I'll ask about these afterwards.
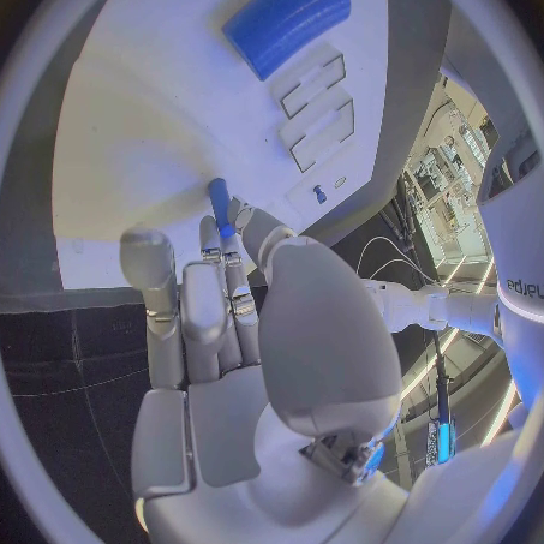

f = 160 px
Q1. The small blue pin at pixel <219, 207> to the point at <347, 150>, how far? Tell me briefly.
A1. ~0.180 m

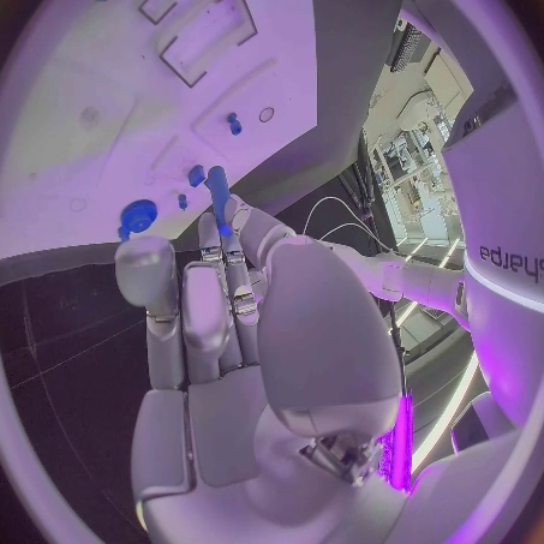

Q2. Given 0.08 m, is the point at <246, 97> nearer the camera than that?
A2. No

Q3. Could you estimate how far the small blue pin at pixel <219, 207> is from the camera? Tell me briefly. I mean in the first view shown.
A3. It's 0.124 m away.

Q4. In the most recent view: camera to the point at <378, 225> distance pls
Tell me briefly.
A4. 1.239 m, roughly.

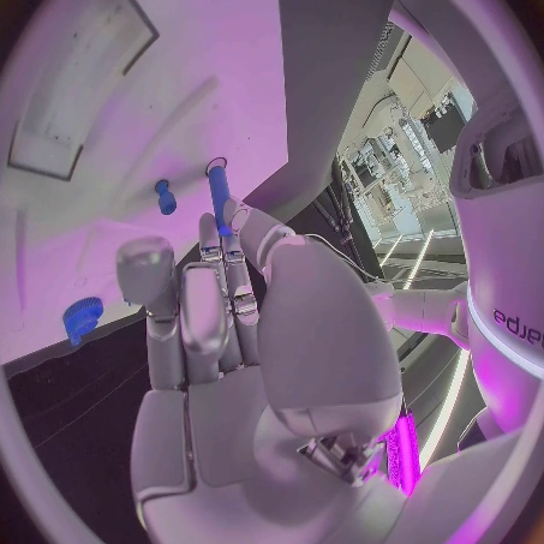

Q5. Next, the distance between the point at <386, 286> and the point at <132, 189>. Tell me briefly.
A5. It's about 0.504 m.

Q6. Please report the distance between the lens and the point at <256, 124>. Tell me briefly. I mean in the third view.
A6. It's roughly 0.126 m from the lens.

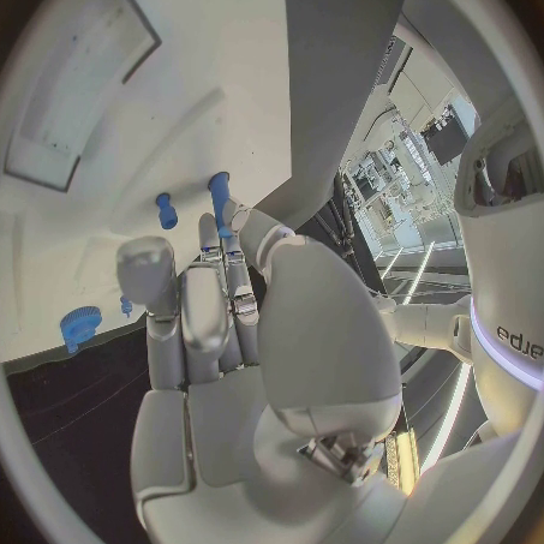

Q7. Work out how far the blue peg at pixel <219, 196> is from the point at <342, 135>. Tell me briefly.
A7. Approximately 0.223 m.

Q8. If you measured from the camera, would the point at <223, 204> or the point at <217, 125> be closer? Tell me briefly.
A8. The point at <217, 125>.

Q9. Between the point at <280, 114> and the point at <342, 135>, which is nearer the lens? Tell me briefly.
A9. Going with the point at <280, 114>.

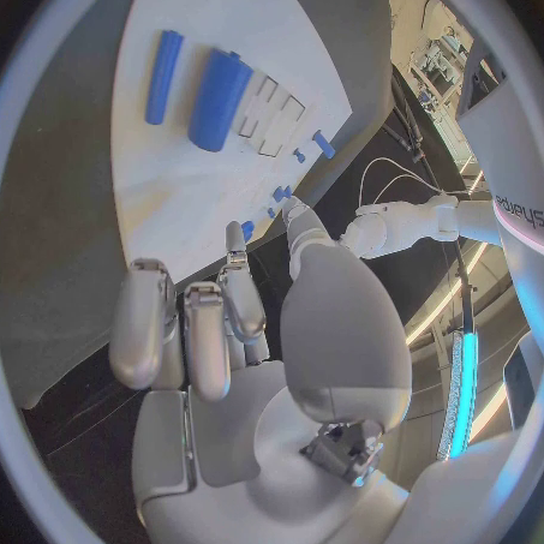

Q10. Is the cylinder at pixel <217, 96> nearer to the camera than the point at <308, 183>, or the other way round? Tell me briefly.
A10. It looks like the cylinder at pixel <217, 96> is nearer.

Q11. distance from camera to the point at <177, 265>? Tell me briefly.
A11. Close to 0.266 m.

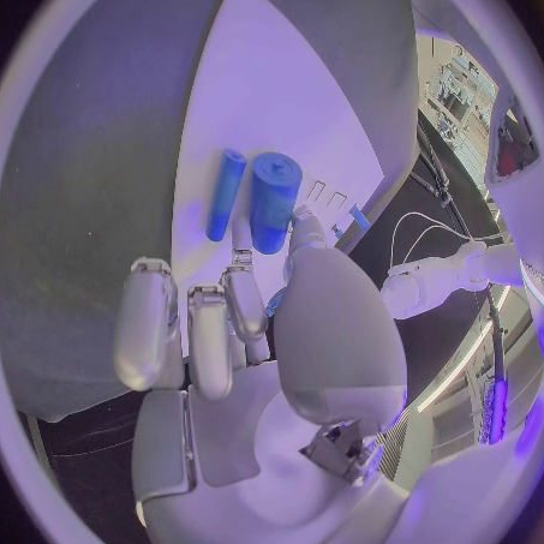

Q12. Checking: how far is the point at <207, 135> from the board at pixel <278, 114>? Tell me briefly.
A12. I'd say 0.046 m.

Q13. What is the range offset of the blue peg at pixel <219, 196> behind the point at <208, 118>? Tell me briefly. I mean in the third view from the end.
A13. About 0.040 m.

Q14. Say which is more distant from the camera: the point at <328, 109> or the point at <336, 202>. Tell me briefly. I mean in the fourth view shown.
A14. The farther one is the point at <336, 202>.

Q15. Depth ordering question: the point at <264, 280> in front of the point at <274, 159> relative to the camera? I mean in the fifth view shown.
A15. No

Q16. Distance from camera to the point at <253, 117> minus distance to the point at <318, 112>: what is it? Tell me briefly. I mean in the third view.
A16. Looks like -0.047 m.

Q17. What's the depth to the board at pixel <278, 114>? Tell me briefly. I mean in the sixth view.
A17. It's about 0.085 m away.

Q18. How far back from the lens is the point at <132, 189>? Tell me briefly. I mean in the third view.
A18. 0.088 m.

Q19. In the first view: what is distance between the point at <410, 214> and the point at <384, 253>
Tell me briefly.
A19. Around 0.192 m.

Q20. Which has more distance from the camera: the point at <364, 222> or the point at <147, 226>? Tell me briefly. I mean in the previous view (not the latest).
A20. The more distant is the point at <364, 222>.

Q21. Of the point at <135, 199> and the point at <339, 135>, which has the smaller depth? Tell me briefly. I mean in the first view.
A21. Closer: the point at <135, 199>

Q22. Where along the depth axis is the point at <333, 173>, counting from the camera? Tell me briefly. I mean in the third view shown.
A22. Maybe 0.568 m.

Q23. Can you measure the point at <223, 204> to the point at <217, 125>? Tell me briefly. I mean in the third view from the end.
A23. They're about 0.049 m apart.

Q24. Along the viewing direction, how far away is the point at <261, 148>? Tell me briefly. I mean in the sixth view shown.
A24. 0.097 m from the camera.

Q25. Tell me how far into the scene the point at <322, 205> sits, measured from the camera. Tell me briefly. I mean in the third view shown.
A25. The point at <322, 205> sits about 0.661 m away.

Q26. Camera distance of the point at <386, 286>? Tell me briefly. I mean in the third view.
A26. That's 0.373 m.

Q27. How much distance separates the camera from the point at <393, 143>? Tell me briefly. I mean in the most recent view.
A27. Its depth is about 0.214 m.

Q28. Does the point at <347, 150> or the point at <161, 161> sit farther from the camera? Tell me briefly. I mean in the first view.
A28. It would be the point at <347, 150>.

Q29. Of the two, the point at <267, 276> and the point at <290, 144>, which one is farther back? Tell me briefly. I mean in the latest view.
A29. the point at <267, 276>

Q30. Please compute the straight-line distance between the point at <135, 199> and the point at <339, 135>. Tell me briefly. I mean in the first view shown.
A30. They're about 0.192 m apart.

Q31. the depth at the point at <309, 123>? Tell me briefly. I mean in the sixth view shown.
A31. Looks like 0.102 m.

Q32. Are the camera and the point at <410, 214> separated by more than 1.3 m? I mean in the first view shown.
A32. No

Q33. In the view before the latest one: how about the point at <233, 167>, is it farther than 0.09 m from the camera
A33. Yes

